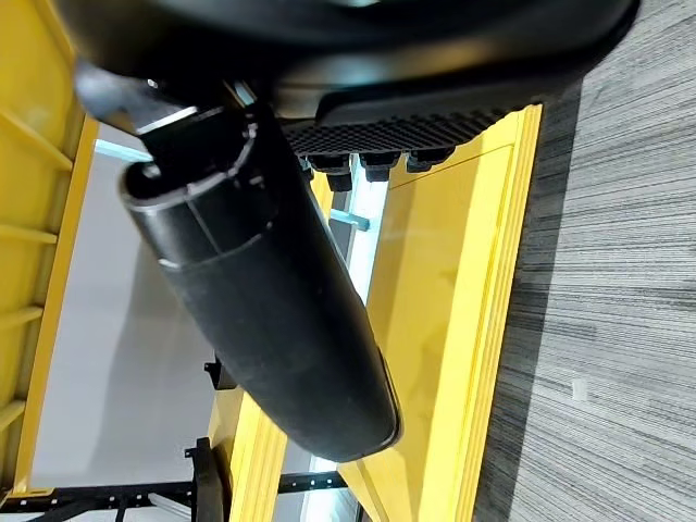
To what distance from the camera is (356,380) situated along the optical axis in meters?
0.08

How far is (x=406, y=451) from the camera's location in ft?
2.35

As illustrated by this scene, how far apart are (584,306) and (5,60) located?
37.25 inches

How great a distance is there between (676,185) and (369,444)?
726 millimetres

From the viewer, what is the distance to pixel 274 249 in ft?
0.20

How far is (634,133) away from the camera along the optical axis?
2.020 ft

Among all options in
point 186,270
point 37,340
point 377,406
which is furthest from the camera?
point 37,340

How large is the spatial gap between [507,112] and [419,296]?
0.73 metres

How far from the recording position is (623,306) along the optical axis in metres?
0.58

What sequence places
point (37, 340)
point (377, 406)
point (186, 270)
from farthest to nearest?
point (37, 340) > point (377, 406) > point (186, 270)

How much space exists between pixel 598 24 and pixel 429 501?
771 mm

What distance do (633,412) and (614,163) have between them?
1.483 feet

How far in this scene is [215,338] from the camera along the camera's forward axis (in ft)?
0.23

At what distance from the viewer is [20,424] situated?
0.55 metres

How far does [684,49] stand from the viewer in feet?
1.84

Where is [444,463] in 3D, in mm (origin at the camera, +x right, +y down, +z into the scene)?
(181, 367, 620)

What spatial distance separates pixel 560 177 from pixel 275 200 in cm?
84.6

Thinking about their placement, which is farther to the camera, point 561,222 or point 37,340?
point 561,222

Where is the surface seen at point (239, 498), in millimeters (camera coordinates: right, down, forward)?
(-144, 307, 439)

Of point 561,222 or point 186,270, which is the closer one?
point 186,270

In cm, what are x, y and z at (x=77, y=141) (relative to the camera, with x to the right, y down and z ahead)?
(-42.2, -19.8, 51.5)

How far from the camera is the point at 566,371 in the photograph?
25.27 inches

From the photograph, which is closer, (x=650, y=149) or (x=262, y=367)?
(x=262, y=367)
